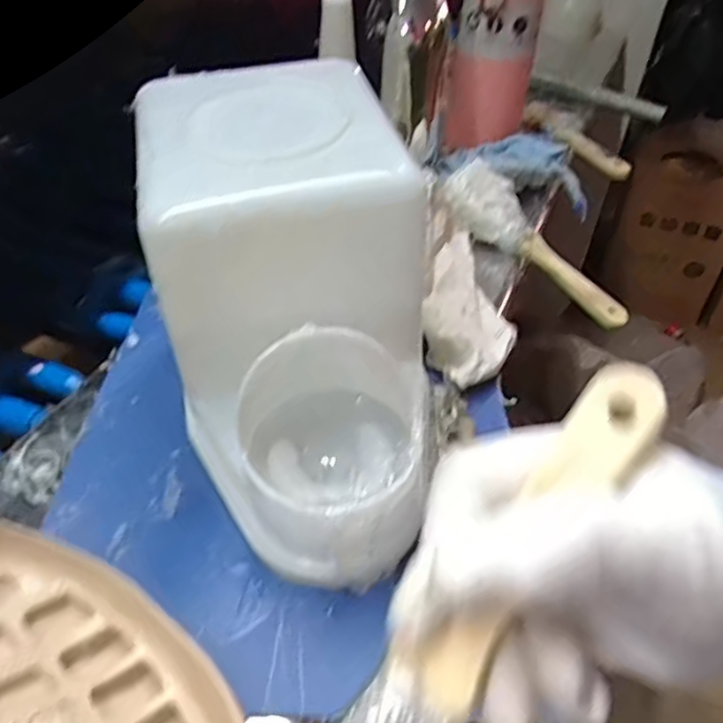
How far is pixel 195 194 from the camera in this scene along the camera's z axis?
30.0 centimetres

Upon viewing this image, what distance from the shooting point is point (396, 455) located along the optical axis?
337 mm

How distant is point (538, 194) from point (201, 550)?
47.2 cm

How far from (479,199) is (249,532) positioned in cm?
35.9

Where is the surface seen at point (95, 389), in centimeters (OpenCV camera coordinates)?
(-17.1, 1.8, 42.8)

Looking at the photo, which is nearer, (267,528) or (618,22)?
(267,528)

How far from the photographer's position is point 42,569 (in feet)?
0.952

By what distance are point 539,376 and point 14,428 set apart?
29.66 inches

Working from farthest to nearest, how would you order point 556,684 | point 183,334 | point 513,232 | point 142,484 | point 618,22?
point 618,22 > point 513,232 > point 142,484 > point 183,334 > point 556,684

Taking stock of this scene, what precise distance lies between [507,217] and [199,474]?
336 mm

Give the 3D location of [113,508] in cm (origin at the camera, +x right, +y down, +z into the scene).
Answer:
(-13.4, 8.0, 35.9)

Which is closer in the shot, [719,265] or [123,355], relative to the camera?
[123,355]

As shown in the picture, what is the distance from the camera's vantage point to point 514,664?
0.180 metres

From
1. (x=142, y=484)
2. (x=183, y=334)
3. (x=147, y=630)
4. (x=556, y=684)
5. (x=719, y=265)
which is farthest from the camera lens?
(x=719, y=265)

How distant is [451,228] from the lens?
51.5 centimetres

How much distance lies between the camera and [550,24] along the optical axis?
3.647 ft

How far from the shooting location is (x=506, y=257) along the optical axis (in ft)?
1.841

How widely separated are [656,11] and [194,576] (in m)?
1.056

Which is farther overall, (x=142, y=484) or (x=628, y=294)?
(x=628, y=294)

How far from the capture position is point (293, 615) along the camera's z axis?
324mm

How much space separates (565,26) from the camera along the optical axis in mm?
1101

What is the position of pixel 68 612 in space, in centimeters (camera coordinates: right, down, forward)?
(-12.8, 11.0, 29.0)

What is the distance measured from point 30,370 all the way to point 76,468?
0.454 feet
